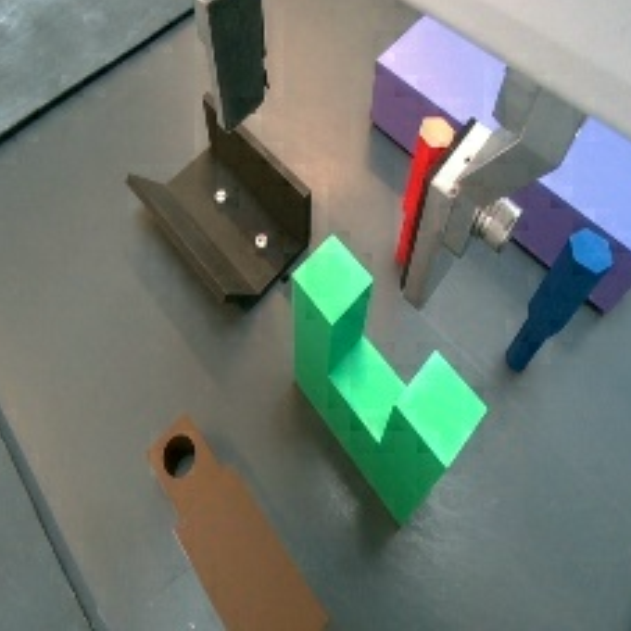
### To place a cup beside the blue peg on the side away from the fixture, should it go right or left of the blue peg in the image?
Right

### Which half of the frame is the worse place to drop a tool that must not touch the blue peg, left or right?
Right

